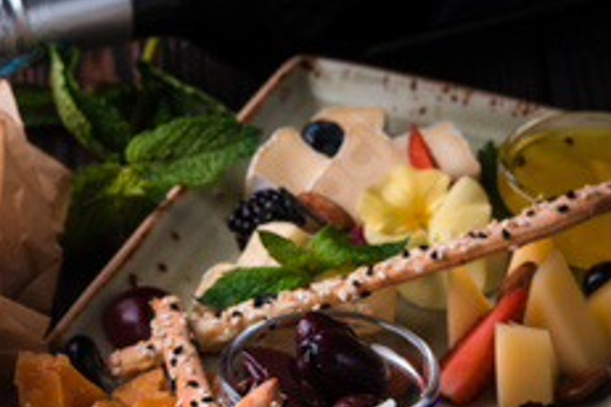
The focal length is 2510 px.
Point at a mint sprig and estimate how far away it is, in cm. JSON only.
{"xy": [297, 265], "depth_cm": 86.3}
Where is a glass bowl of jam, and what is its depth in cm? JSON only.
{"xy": [326, 376], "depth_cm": 80.1}
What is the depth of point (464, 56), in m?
1.049
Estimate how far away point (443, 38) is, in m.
1.040
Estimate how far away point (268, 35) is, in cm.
100.9
